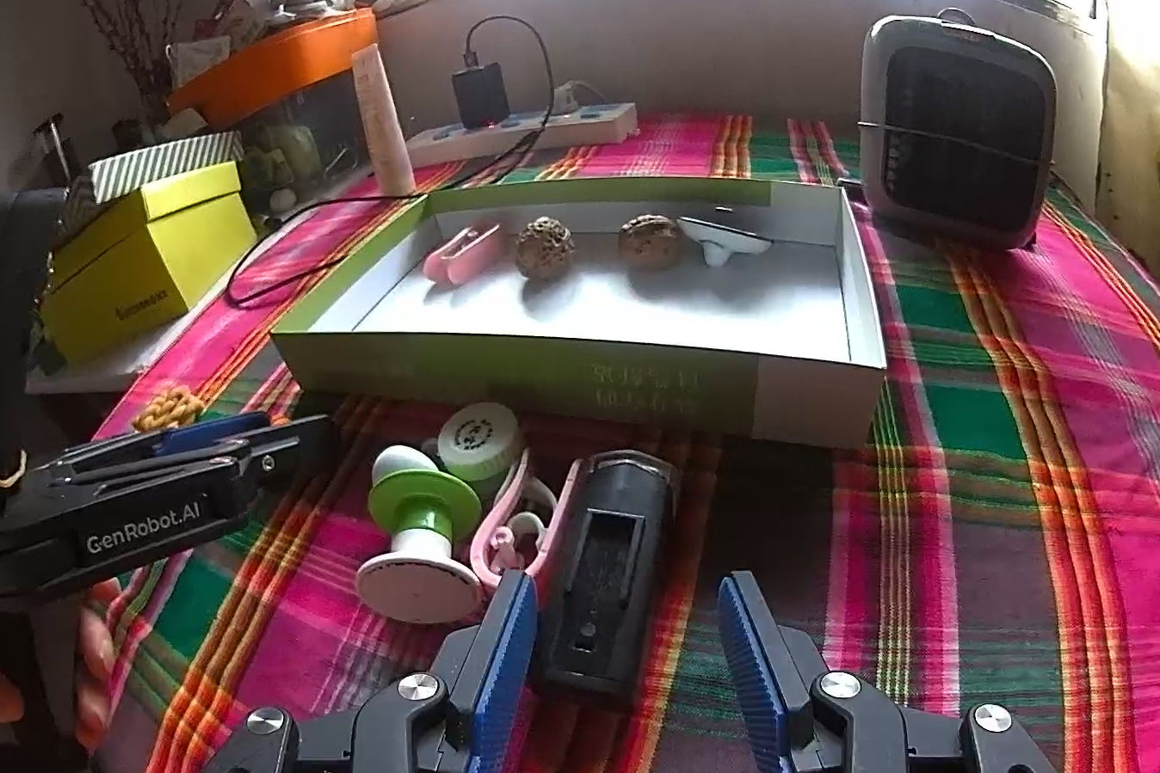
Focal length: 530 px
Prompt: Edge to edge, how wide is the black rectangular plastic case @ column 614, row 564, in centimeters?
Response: 2.3

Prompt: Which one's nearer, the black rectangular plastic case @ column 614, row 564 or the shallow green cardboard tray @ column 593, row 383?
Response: black rectangular plastic case

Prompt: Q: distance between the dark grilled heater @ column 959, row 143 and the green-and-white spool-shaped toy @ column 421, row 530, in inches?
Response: 12.2

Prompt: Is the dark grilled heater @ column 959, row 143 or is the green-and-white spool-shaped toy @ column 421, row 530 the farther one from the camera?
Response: dark grilled heater

